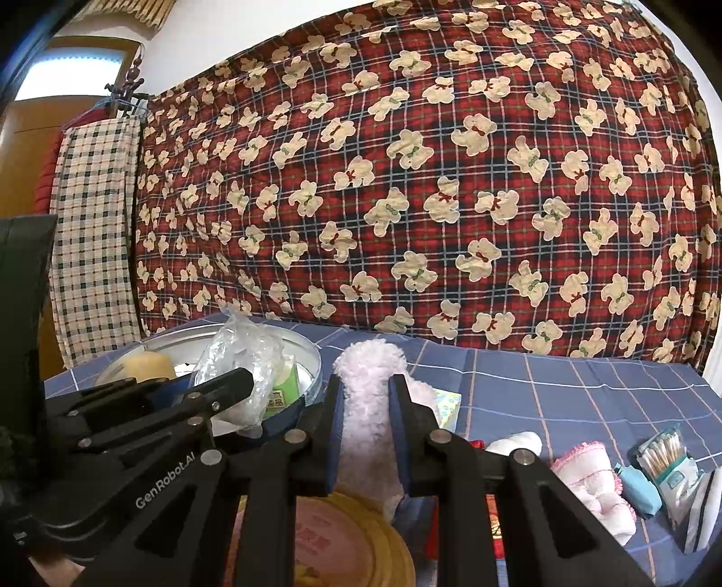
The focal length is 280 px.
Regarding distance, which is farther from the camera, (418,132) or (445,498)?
(418,132)

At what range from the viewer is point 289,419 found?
19.1 cm

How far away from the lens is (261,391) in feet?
0.537

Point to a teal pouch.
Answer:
(637, 487)

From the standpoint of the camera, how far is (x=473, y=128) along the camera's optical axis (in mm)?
344

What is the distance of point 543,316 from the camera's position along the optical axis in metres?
0.408

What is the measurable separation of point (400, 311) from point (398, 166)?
0.822 ft

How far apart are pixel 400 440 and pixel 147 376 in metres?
0.285

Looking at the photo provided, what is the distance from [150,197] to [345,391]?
1.045m

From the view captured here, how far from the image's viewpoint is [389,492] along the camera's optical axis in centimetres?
11.4

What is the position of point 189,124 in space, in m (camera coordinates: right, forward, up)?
(-0.525, 0.565, 0.558)

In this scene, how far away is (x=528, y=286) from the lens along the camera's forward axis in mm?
406

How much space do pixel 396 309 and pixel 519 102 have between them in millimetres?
431

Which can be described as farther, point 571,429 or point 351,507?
point 571,429

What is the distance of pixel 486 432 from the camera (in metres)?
0.242

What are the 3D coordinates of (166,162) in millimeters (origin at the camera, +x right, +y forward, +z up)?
(-622, 611, 466)

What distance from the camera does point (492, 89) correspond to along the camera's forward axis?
1.004 feet

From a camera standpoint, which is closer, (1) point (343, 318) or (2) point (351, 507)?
(2) point (351, 507)

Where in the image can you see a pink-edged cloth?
(586,470)
